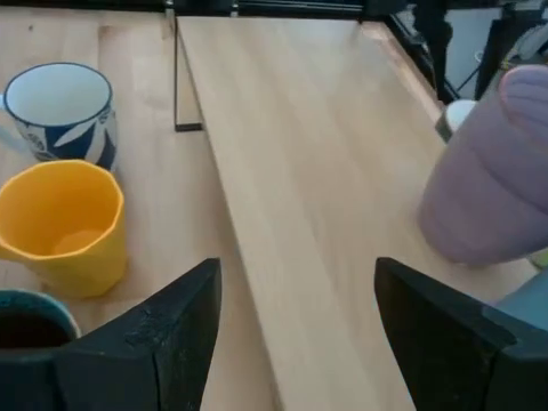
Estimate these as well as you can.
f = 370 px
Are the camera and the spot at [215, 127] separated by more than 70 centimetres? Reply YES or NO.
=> NO
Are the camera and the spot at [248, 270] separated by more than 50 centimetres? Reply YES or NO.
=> NO
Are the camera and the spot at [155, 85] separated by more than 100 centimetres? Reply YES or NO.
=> NO
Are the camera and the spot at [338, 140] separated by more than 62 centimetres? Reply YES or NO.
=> NO
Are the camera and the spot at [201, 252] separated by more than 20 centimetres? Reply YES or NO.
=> YES
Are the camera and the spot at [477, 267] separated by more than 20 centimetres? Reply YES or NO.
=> YES
